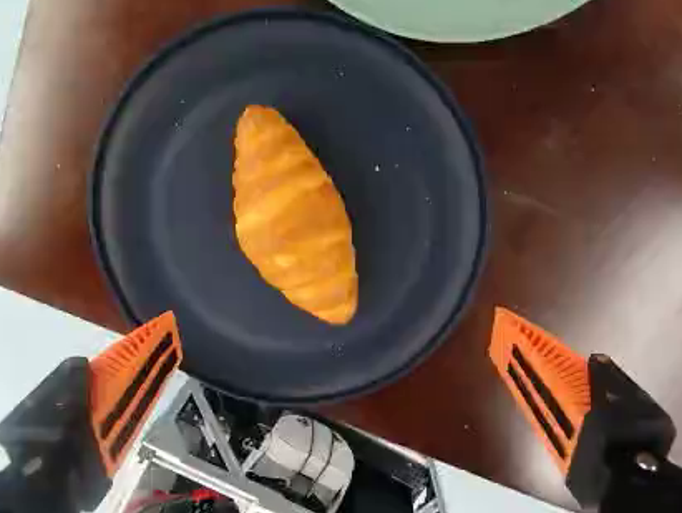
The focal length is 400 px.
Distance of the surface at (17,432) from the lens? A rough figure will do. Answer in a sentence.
The camera sees the surface at (17,432) at a depth of 10 centimeters.
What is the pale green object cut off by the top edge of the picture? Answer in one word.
Plate
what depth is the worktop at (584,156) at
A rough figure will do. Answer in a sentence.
The z-distance from the camera to the worktop at (584,156) is 25 centimeters.
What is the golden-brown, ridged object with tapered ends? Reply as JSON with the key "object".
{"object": "croissant"}
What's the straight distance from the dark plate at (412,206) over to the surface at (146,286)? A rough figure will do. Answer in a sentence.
Measured in 3D, the distance from the dark plate at (412,206) to the surface at (146,286) is 19 centimeters.
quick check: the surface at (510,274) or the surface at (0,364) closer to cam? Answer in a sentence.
In the depth comparison of the surface at (510,274) and the surface at (0,364), the closer one is the surface at (510,274).
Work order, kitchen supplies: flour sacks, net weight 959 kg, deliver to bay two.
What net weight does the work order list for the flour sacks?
959 kg
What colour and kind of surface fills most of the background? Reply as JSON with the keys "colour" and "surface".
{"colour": "dark brown", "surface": "tabletop"}
